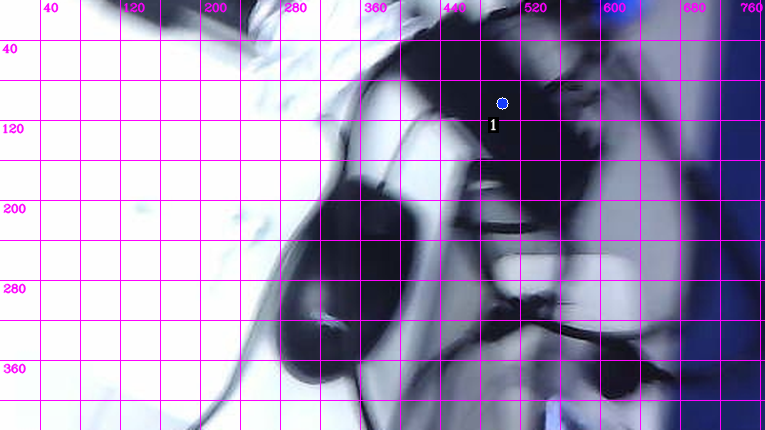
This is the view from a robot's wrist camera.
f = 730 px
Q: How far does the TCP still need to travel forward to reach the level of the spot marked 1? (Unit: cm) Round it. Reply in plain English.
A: Something like 32 cm.
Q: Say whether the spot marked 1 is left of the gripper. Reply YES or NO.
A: NO
